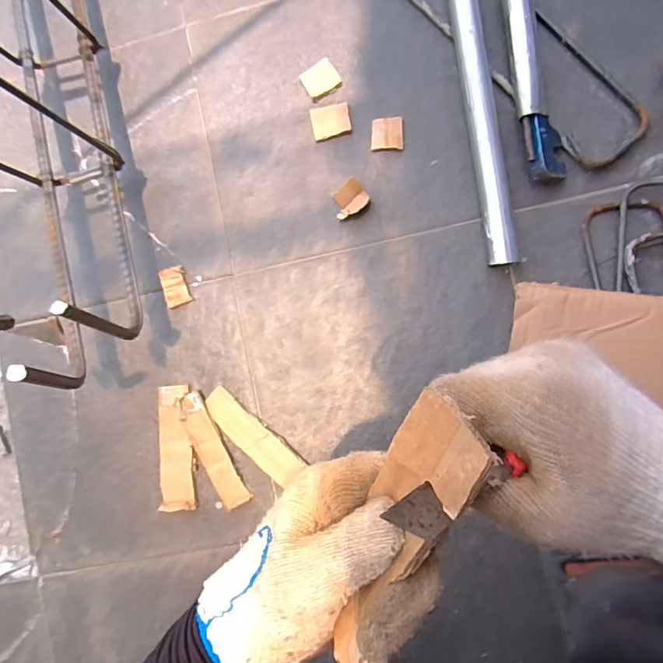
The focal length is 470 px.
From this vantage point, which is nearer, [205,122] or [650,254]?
[650,254]

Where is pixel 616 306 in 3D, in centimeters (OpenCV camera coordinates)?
(26.9, -2.4, 44.4)

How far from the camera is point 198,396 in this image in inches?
20.56

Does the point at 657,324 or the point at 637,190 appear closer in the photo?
the point at 657,324

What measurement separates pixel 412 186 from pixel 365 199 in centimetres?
5.7

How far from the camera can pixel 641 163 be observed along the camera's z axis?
19.04 inches

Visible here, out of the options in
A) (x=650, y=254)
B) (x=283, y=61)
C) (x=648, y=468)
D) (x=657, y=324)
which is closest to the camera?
(x=648, y=468)

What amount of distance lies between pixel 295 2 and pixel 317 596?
59.3 centimetres

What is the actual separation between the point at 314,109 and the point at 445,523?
1.566ft

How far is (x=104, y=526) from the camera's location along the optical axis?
21.40 inches

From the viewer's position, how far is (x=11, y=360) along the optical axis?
1.852 feet

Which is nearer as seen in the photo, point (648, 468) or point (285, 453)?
point (648, 468)

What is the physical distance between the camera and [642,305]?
435 millimetres

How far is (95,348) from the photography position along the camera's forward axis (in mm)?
550

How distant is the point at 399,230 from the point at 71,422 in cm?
43.8

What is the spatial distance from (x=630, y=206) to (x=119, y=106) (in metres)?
0.584

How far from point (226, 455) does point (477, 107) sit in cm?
44.9

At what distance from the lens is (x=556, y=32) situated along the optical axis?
19.34 inches

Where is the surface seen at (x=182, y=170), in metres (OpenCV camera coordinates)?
(-0.171, -0.185, 0.541)

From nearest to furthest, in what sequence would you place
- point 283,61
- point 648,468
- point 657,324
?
point 648,468 < point 657,324 < point 283,61

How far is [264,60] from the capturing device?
539 mm

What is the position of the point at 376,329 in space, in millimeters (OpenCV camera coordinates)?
(49, -2, 519)

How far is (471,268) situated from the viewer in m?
0.505
